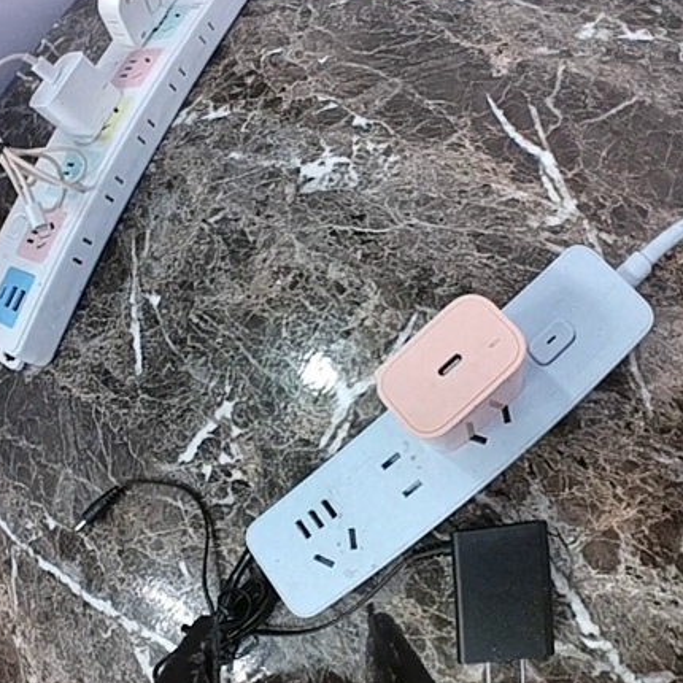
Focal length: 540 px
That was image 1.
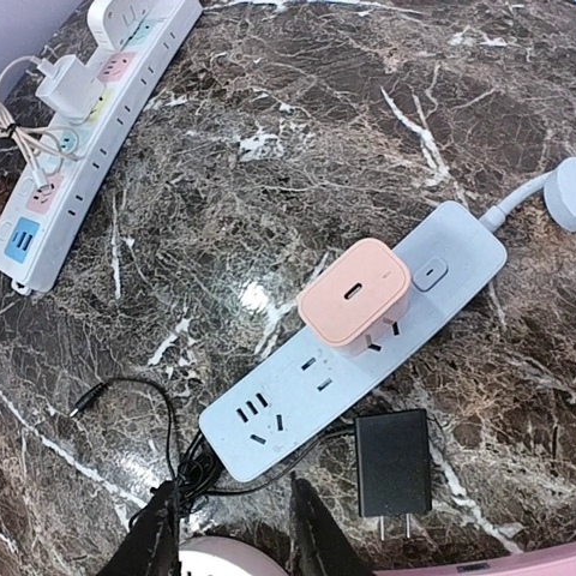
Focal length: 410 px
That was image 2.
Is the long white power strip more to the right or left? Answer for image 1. left
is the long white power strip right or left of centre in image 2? left
